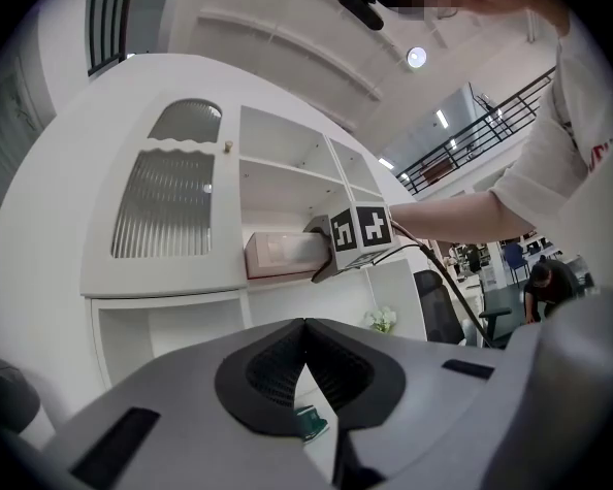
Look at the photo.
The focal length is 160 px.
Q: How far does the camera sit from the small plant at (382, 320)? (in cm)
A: around 62cm
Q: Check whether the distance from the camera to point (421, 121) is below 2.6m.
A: no
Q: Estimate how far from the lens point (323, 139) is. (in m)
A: around 0.61m
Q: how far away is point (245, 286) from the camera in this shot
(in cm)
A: around 25cm
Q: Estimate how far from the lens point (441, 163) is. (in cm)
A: around 312cm
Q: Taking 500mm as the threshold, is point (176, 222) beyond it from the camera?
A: no
